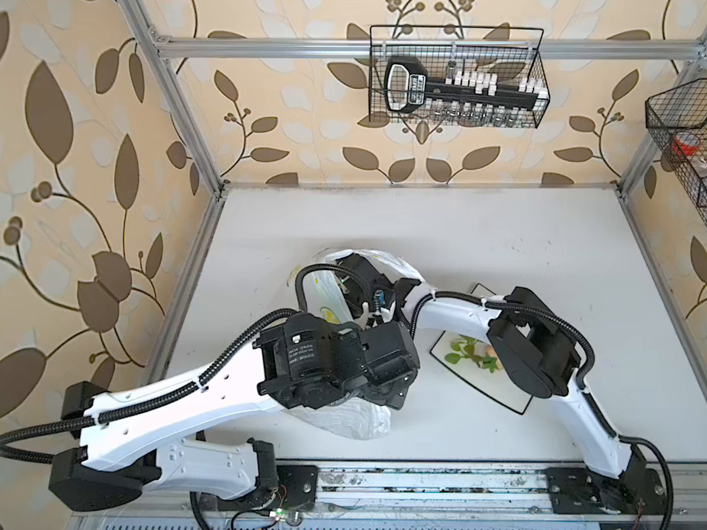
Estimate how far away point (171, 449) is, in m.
0.514
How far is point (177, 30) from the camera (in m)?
0.932
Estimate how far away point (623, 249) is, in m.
1.095
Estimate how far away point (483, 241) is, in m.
1.109
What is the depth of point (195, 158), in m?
1.172
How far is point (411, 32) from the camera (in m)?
0.929
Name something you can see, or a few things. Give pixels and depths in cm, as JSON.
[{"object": "black handled tool in basket", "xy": [408, 87], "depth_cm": 85.9}]
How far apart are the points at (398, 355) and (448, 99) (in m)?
0.593
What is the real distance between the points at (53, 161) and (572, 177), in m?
1.202
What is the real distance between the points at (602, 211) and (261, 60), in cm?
96.2
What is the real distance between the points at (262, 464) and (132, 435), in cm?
34.9
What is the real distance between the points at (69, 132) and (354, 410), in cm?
67.4
